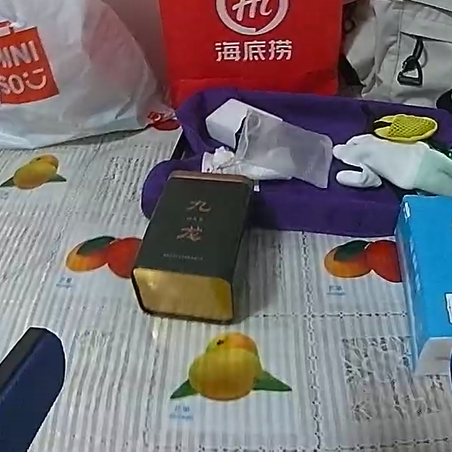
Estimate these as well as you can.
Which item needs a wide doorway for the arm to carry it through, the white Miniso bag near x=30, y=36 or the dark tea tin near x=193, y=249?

The white Miniso bag.

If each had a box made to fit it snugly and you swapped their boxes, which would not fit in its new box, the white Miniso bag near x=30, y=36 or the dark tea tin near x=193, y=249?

The white Miniso bag.

